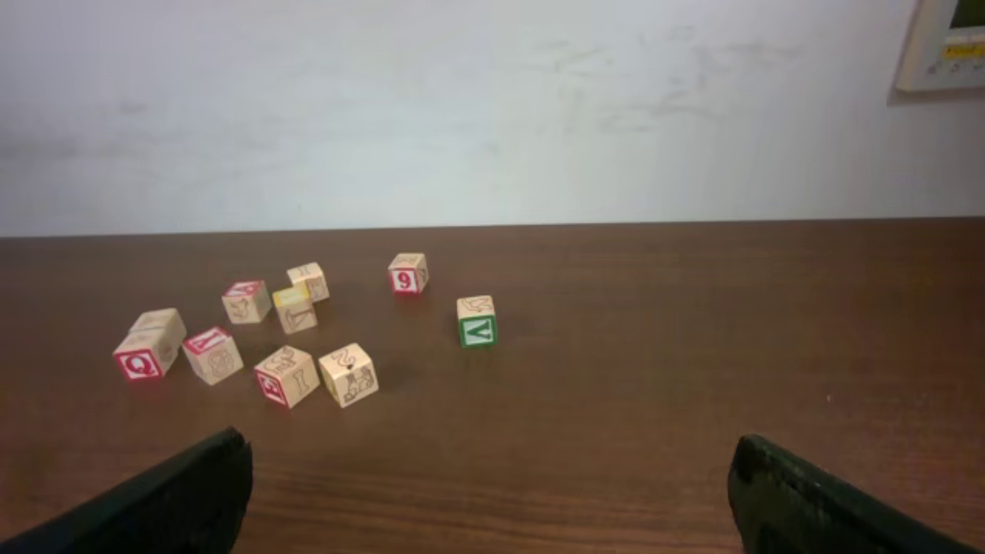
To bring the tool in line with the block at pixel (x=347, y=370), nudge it left.
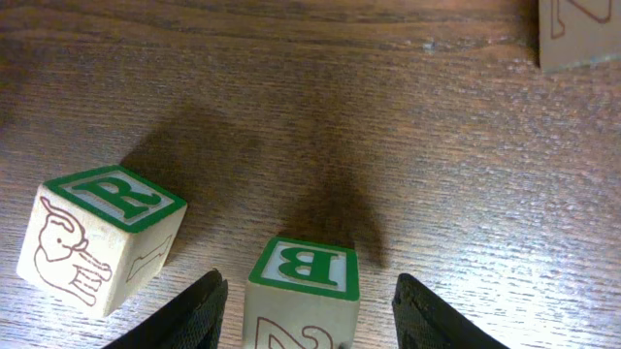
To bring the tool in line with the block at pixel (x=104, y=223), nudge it left.
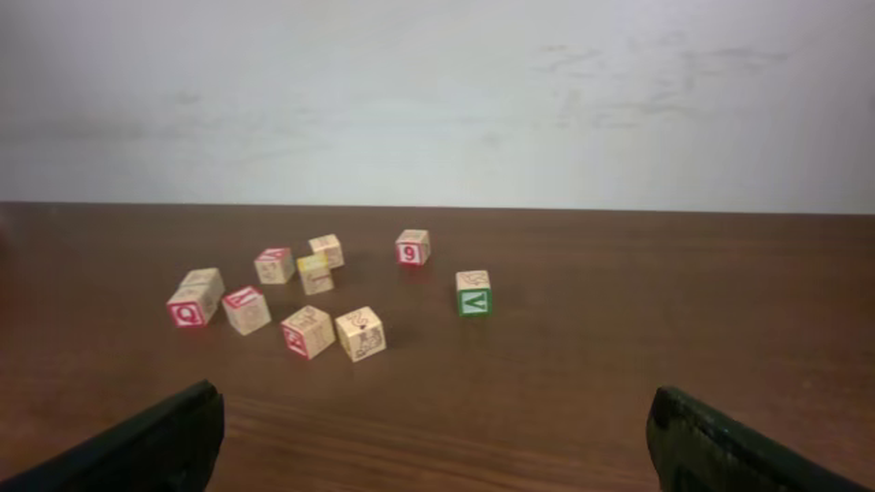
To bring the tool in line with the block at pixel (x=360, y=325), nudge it left.
